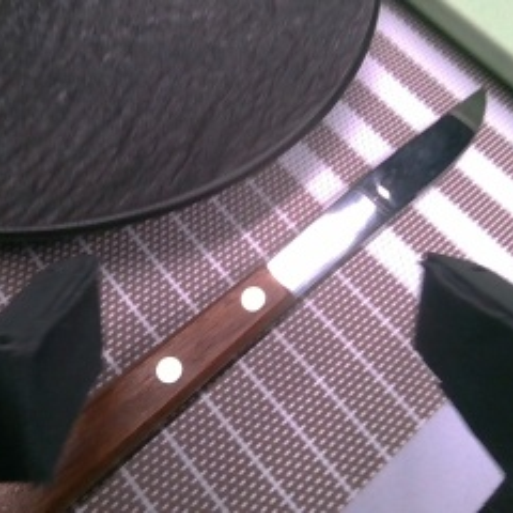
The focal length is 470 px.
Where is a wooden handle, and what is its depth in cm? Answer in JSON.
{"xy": [131, 407], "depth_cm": 11.2}
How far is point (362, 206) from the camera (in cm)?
14.0
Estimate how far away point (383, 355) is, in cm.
12.6
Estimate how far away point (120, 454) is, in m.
0.110
